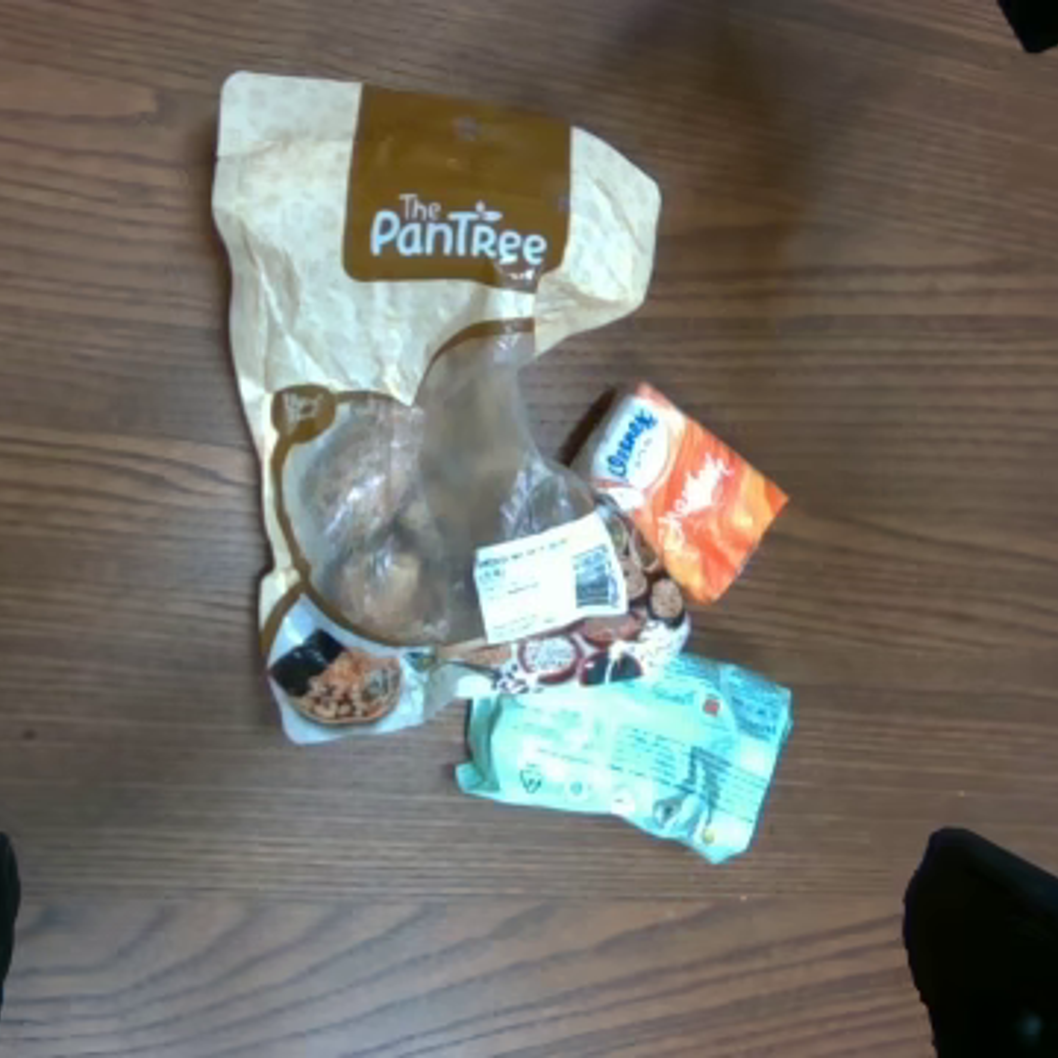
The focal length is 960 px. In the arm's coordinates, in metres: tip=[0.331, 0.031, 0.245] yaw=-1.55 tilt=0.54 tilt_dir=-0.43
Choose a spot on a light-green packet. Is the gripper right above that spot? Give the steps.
Light-green packet: pixel (653, 750)
Going straight down, the gripper lands at: (272, 647)
Offset right in the image ≈ 0.135 m
Offset up in the image ≈ -0.038 m
Image right, in the arm's axes = (cos(yaw), sin(yaw)) = (cos(-1.55), sin(-1.55)) = (0.021, -1.000)
Image up, in the arm's axes = (-sin(yaw), cos(yaw)) = (1.000, 0.021)
Move = offset right × image right + offset up × image up = 0.135 × (0.021, -1.000) + (-0.038) × (1.000, 0.021) = (-0.035, -0.136) m
New position = tip + move = (0.331, 0.031) + (-0.035, -0.136) = (0.296, -0.105) m
Distance to move = √((-0.035)² + (-0.136)²) = 0.140 m
Lined up (within 0.02 m)? 0.140 ≥ 0.02, so no
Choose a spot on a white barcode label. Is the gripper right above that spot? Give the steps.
White barcode label: pixel (548, 577)
Going straight down, the gripper lands at: (272, 647)
Offset right in the image ≈ 0.085 m
Offset up in the image ≈ 0.025 m
Image right, in the arm's axes = (cos(yaw), sin(yaw)) = (cos(-1.55), sin(-1.55)) = (0.021, -1.000)
Image up, in the arm's axes = (-sin(yaw), cos(yaw)) = (1.000, 0.021)
Move = offset right × image right + offset up × image up = 0.085 × (0.021, -1.000) + 0.025 × (1.000, 0.021) = (0.027, -0.084) m
New position = tip + move = (0.331, 0.031) + (0.027, -0.084) = (0.358, -0.053) m
Distance to move = √(0.027² + (-0.084)²) = 0.088 m
Lined up (within 0.02 m)? 0.088 ≥ 0.02, so no
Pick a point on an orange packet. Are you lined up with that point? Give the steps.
Orange packet: pixel (697, 501)
Going straight down, the gripper lands at: (272, 647)
Offset right in the image ≈ 0.152 m
Offset up in the image ≈ 0.053 m
Image right, in the arm's axes = (cos(yaw), sin(yaw)) = (cos(-1.55), sin(-1.55)) = (0.021, -1.000)
Image up, in the arm's axes = (-sin(yaw), cos(yaw)) = (1.000, 0.021)
Move = offset right × image right + offset up × image up = 0.152 × (0.021, -1.000) + 0.053 × (1.000, 0.021) = (0.056, -0.151) m
New position = tip + move = (0.331, 0.031) + (0.056, -0.151) = (0.387, -0.120) m
Distance to move = √(0.056² + (-0.151)²) = 0.161 m
Lined up (within 0.02 m)? 0.161 ≥ 0.02, so no
